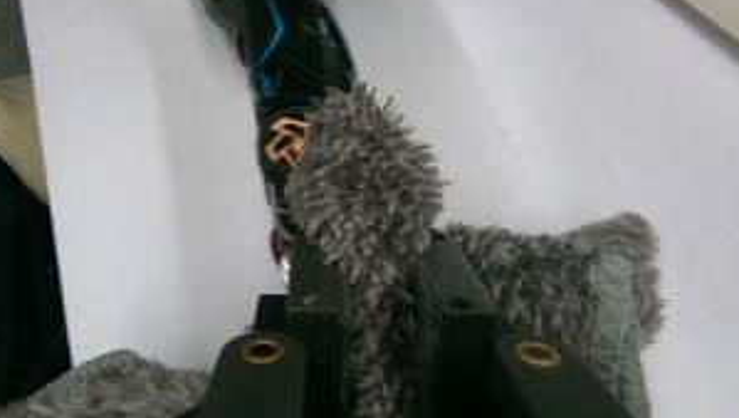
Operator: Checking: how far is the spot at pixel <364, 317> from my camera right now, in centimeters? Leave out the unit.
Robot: 8.2
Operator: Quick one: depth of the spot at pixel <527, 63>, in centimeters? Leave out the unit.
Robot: 23.4
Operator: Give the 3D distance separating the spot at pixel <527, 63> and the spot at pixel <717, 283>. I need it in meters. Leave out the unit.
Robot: 0.109
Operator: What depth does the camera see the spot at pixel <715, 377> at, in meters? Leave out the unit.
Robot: 0.180
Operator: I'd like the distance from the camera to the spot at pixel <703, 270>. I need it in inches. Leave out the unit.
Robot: 7.7
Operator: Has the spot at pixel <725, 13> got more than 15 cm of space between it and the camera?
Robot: yes
